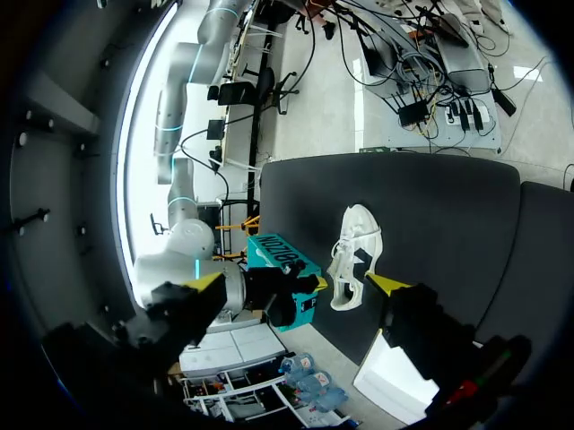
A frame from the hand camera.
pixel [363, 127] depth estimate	1364 mm
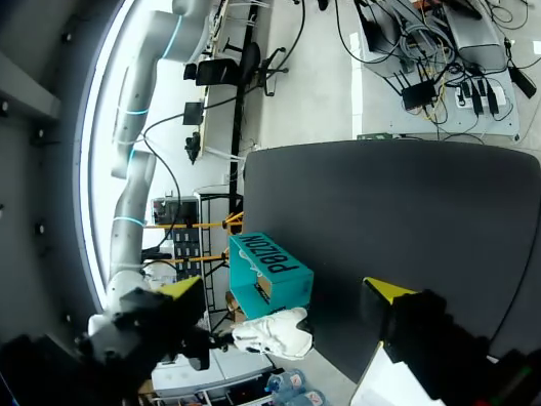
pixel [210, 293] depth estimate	3559 mm
